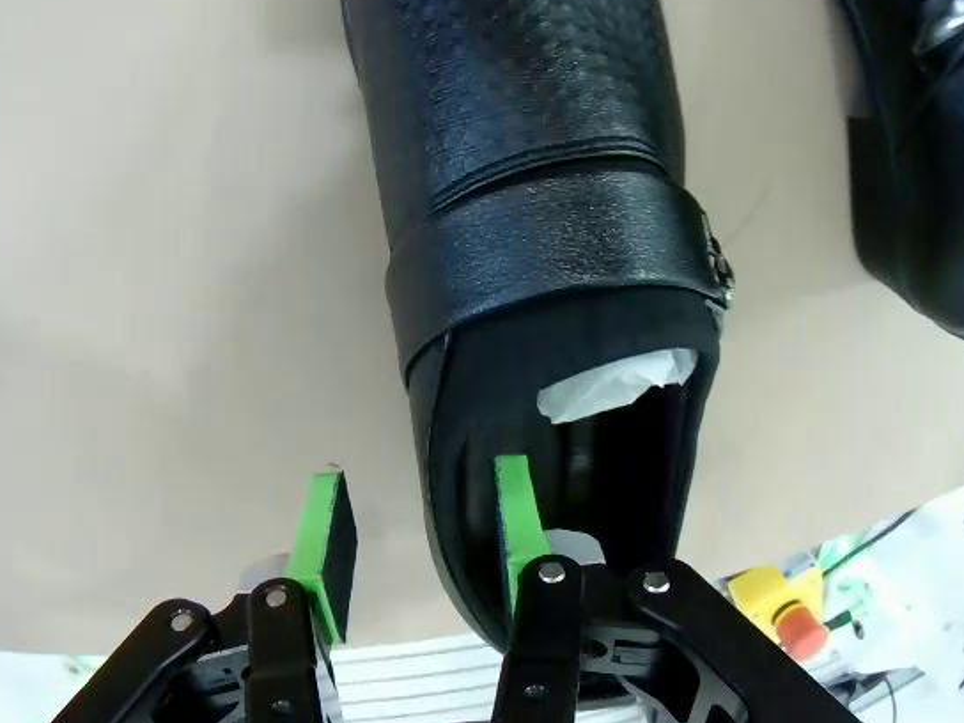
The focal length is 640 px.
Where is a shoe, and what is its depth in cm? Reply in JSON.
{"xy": [557, 259], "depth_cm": 11.2}
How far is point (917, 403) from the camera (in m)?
0.256
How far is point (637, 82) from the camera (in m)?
0.123
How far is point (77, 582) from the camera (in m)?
0.243
